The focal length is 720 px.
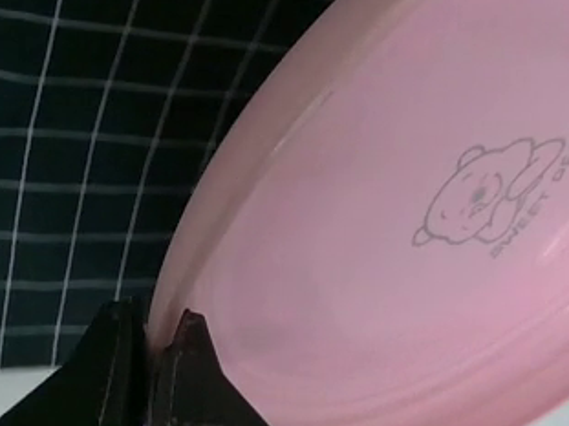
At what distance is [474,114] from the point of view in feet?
0.518

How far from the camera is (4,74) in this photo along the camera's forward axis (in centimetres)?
16.9

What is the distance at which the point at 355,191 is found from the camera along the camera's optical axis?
0.503 ft

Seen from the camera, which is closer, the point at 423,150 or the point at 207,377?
the point at 207,377

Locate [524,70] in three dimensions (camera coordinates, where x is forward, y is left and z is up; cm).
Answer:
(15.7, -4.8, 2.9)

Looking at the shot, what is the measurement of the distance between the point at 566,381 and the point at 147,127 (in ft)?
0.515

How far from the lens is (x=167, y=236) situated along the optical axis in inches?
8.50

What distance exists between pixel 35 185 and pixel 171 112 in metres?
0.042

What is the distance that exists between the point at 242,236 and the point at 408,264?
0.059 metres

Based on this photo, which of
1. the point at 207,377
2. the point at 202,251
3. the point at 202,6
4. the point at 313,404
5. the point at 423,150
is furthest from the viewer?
the point at 313,404

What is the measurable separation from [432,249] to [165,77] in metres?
0.081

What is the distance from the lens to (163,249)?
21.8 cm

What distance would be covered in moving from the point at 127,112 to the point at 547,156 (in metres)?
0.105

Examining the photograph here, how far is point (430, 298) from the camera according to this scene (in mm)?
201

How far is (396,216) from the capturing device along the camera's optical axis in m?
0.168

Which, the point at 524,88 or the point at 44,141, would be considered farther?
the point at 44,141

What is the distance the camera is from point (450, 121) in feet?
0.508

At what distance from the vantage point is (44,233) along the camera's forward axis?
197 millimetres

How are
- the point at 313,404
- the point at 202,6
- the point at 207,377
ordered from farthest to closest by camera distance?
the point at 313,404 → the point at 202,6 → the point at 207,377

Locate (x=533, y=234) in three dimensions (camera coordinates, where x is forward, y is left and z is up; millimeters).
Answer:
(206, -67, -6)

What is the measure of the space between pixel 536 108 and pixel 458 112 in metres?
0.025

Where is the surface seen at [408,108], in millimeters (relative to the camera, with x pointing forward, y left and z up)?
(145, -23, 20)

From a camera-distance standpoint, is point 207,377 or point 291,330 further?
point 291,330
